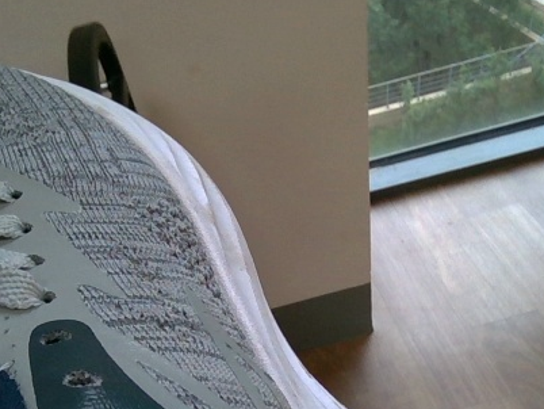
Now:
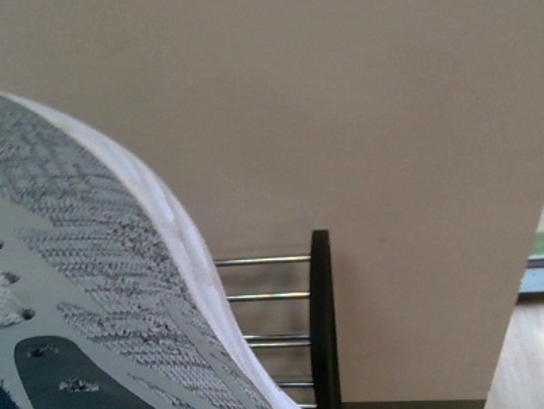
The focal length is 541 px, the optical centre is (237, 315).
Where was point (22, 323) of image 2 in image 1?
moved
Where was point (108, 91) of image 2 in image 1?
out of view
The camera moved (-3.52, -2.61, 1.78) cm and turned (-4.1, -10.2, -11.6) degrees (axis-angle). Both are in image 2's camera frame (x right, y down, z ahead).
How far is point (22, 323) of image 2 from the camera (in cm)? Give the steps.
Same point in image 1: it moved, so can't triangulate
Estimated depth ~ 9.1 cm
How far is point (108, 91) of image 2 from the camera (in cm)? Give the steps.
Same point in image 1: out of view, so can't triangulate
Estimated depth ~ 51.0 cm
